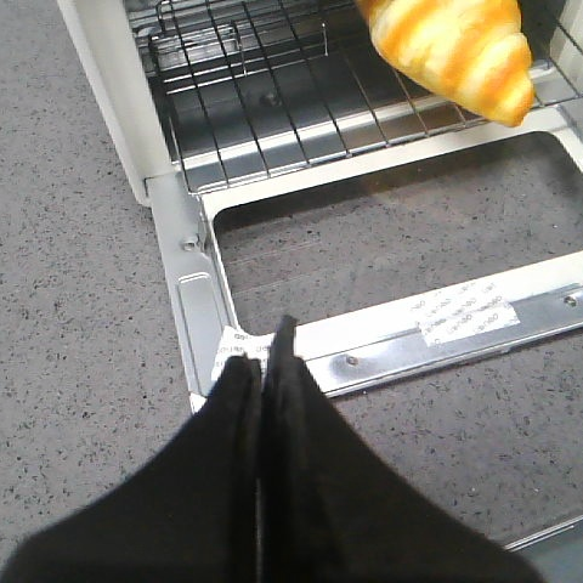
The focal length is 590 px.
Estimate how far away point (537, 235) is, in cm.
37.5
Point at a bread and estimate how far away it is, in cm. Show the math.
Position in the image: (453, 51)
Opposite edges: (388, 63), (531, 63)
Span in pixels = 531 - 388 = 143 px
Physical span: about 7.5 cm
Distance from the camera = focal length * physical span / span in pixels = 590 * 7.5 / 143 = 30.9 cm
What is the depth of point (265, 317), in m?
0.357
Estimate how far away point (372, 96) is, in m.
0.393
